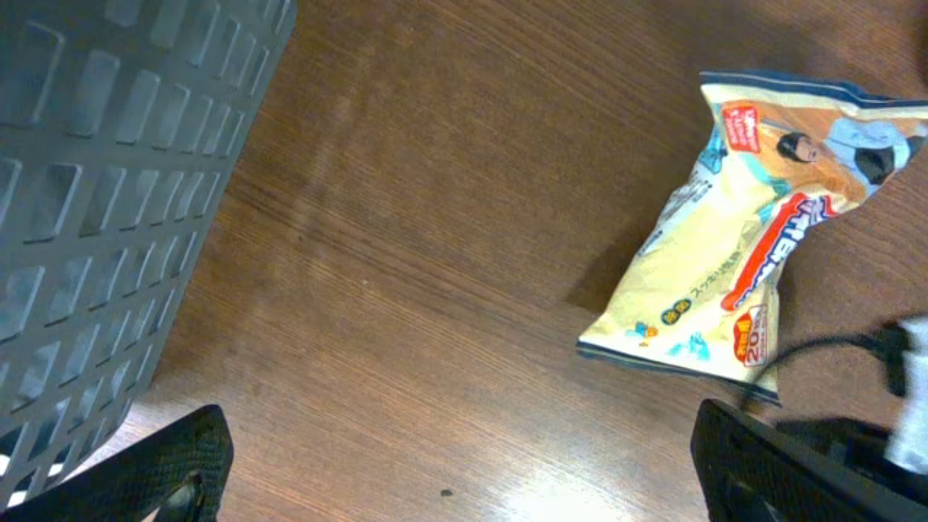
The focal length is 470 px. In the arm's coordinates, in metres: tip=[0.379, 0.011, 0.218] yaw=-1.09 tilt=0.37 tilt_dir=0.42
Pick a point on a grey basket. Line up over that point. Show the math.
Grey basket: at (137, 74)
Where the gripper would land: (455, 282)
Gap right in the picture ≈ -0.109 m
Gap up in the picture ≈ 0.091 m
Picture right, in the arm's axes = (cos(yaw), sin(yaw)) = (cos(-1.09), sin(-1.09)) = (0.462, -0.887)
Picture up, in the arm's axes = (-sin(yaw), cos(yaw)) = (0.887, 0.462)
Move = gap right × picture right + gap up × picture up = -0.109 × (0.462, -0.887) + 0.091 × (0.887, 0.462) = (0.030, 0.139) m
New position = tip + move = (0.379, 0.011) + (0.030, 0.139) = (0.409, 0.150) m
Distance to move = √(0.030² + 0.139²) = 0.142 m
Lined up before the move (within 0.02 m)? 0.142 ≥ 0.02, so no
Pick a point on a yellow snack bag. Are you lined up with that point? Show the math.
Yellow snack bag: at (814, 139)
Where the gripper would land: (455, 282)
Gap right in the picture ≈ 0.182 m
Gap up in the picture ≈ 0.085 m
Picture right, in the arm's axes = (cos(yaw), sin(yaw)) = (cos(-1.09), sin(-1.09)) = (0.462, -0.887)
Picture up, in the arm's axes = (-sin(yaw), cos(yaw)) = (0.887, 0.462)
Move = gap right × picture right + gap up × picture up = 0.182 × (0.462, -0.887) + 0.085 × (0.887, 0.462) = (0.159, -0.122) m
New position = tip + move = (0.379, 0.011) + (0.159, -0.122) = (0.538, -0.111) m
Distance to move = √(0.159² + (-0.122)²) = 0.200 m
Lined up (within 0.02 m)? 0.200 ≥ 0.02, so no
